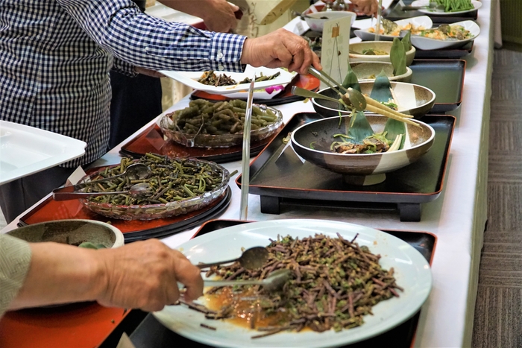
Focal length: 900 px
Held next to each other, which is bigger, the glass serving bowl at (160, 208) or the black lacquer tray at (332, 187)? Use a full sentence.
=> Setting the glass serving bowl at (160, 208) against the black lacquer tray at (332, 187), the bigger one is the black lacquer tray.
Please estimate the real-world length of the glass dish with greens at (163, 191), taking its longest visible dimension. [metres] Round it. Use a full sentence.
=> Tip to tip, the glass dish with greens at (163, 191) measures about 0.3 meters.
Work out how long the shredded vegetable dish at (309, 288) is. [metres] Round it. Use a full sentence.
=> The physical length of the shredded vegetable dish at (309, 288) comes to roughly 0.3 meters.
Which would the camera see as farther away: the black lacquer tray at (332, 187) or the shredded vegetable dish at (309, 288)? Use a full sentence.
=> Seen from the camera, of the black lacquer tray at (332, 187) and the shredded vegetable dish at (309, 288) the further one is the black lacquer tray.
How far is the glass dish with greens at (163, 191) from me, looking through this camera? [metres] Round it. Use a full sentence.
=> The glass dish with greens at (163, 191) is at a depth of 1.8 meters.
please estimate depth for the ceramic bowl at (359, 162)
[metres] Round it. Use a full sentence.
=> The ceramic bowl at (359, 162) is at a depth of 1.7 meters.
